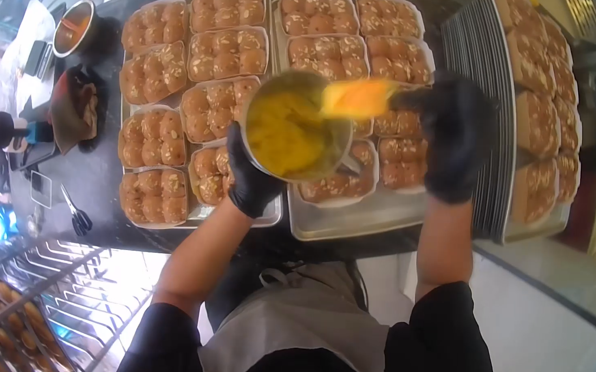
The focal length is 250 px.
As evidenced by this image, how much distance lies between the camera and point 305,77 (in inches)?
9.83

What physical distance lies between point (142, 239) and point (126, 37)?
1.773ft

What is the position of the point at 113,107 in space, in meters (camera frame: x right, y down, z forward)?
(-0.502, -0.211, 0.515)

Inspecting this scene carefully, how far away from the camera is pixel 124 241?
0.556 m

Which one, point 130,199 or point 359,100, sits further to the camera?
point 130,199

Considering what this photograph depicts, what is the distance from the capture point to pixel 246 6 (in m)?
0.452

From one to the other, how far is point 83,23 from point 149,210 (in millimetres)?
665

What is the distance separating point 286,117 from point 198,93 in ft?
0.900

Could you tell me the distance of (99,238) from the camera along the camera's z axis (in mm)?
554

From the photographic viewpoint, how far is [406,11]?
47.2 centimetres

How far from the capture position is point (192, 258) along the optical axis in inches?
12.81

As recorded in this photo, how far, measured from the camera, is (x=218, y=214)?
13.75 inches

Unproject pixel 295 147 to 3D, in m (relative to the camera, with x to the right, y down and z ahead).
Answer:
(-0.003, -0.051, 0.328)

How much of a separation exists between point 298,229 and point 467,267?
38.8 centimetres

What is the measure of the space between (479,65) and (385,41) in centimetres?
23.7

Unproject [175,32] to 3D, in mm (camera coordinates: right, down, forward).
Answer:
(-277, -352, 439)

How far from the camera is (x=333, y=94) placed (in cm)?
20.8

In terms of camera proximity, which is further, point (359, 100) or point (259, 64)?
point (259, 64)

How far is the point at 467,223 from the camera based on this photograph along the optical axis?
0.852 feet

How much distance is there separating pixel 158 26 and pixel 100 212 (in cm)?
53.0
